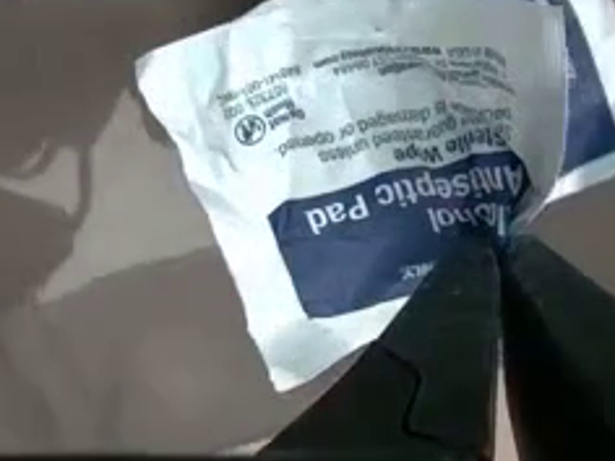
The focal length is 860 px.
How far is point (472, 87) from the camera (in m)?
0.119
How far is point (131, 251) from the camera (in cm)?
13.0
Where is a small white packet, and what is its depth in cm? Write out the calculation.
Position in the image: (360, 113)
Edges: (212, 223), (564, 64)
Span in pixels = √((564 − 212)² + (223 − 64)²) = 386 px
True span ≈ 5.4 cm
Distance from the camera = focal length × true span ÷ span in pixels = 860 × 5.4 ÷ 386 = 12.0 cm
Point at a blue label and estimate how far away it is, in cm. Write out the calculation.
Position in the image: (366, 233)
Edges: (288, 266), (527, 195)
Span in pixels = √((527 − 288)² + (266 − 195)²) = 249 px
True span ≈ 3.5 cm
Distance from the camera = focal length × true span ÷ span in pixels = 860 × 3.5 ÷ 249 = 12.1 cm
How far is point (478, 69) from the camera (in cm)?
12.0
